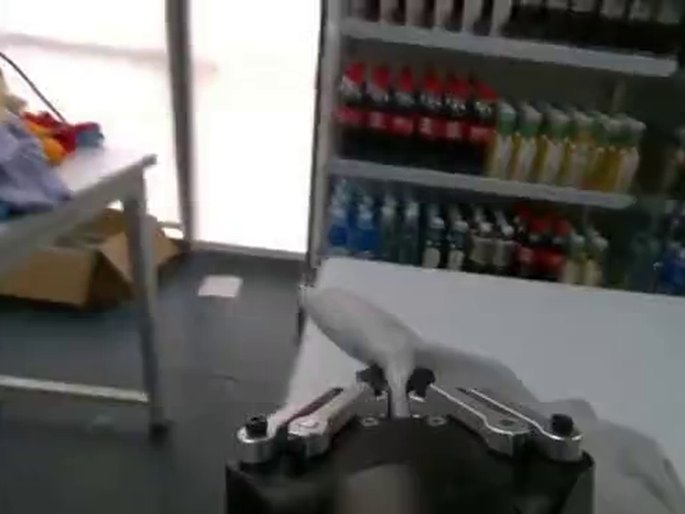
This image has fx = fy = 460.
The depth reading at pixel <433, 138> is 1.27 m.
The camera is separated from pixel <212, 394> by 1.43 m.
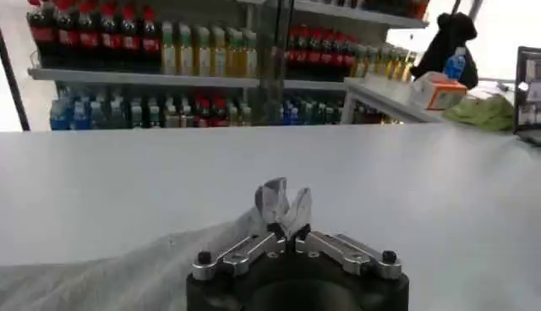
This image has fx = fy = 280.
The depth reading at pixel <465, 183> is 0.50 m.
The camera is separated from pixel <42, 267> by 0.25 m.
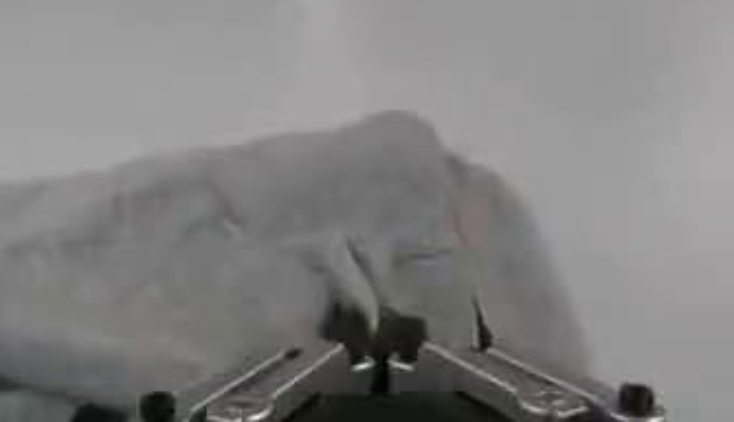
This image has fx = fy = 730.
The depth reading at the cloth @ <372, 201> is 0.26 m.
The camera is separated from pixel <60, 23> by 0.42 m.
